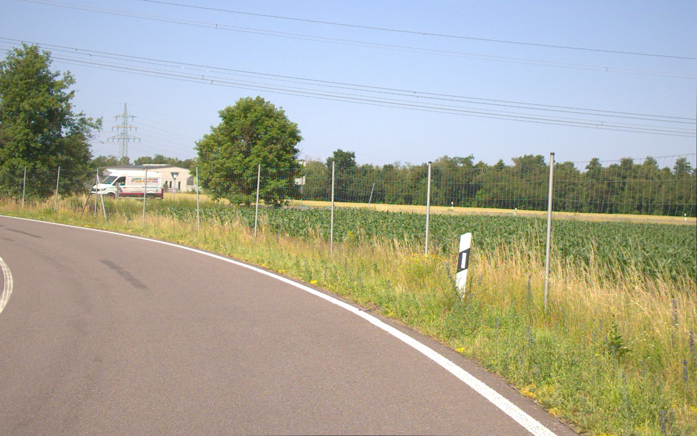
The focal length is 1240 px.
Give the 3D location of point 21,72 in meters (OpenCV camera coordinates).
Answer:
(-17.71, -7.63, 67.89)

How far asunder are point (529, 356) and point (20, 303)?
8.29m

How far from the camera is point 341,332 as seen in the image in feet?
43.9

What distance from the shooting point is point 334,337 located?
13.0 metres

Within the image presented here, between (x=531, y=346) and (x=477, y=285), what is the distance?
398 cm

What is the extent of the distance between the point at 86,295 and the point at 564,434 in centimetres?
1117

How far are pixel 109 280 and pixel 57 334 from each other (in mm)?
7041

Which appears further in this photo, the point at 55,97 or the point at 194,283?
the point at 55,97

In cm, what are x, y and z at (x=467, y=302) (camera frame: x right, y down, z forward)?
(143, 104, 1464)

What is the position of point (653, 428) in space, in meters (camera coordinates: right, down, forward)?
(1.91, 1.33, 7.74)

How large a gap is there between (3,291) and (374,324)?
6974 millimetres

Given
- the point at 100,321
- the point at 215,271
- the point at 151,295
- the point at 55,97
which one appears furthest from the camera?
the point at 55,97

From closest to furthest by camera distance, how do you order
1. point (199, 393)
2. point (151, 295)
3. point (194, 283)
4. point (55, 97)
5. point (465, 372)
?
point (199, 393)
point (465, 372)
point (151, 295)
point (194, 283)
point (55, 97)

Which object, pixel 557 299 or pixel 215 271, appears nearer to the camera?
pixel 557 299

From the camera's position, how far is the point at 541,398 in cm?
898

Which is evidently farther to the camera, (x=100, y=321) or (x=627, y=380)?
(x=100, y=321)

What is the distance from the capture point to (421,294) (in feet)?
55.5

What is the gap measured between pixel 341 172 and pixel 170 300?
6.92m

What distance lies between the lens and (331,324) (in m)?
14.1

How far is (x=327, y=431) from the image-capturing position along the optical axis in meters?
8.06

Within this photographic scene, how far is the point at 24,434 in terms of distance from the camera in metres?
8.00

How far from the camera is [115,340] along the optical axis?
12809mm

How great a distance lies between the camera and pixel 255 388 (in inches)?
387
